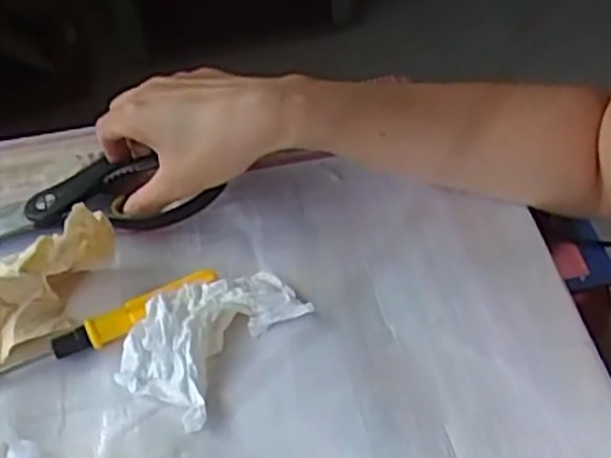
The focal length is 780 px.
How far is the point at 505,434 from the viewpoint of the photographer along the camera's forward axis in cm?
40.0

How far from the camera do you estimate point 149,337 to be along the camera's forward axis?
436 millimetres

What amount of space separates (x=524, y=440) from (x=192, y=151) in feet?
0.818

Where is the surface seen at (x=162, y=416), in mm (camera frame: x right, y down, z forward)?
(-77, 101, 418)

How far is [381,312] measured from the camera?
1.490ft

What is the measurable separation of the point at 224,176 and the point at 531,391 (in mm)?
217

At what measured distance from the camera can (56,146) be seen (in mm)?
588

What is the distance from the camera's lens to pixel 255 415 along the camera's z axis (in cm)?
41.3

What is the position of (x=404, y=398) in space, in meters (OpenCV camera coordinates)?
(0.053, 0.091, 0.414)

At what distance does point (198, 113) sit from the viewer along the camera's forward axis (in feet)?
1.520

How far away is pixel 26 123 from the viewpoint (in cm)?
199.1

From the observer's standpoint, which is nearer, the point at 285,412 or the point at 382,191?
the point at 285,412

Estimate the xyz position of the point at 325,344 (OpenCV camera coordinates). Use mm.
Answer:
(11, 65, 440)

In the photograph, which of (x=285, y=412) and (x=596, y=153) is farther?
(x=596, y=153)

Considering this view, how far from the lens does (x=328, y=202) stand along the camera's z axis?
0.525 m

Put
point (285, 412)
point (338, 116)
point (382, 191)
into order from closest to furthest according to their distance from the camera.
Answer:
point (285, 412) < point (338, 116) < point (382, 191)

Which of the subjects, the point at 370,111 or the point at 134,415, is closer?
the point at 134,415

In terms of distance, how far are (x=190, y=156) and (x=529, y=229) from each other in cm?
21.8

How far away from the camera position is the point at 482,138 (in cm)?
48.8

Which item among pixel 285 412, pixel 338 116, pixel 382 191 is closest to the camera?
pixel 285 412

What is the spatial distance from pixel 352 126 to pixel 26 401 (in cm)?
24.4

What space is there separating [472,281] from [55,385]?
250 millimetres

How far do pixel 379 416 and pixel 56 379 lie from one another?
18.4cm
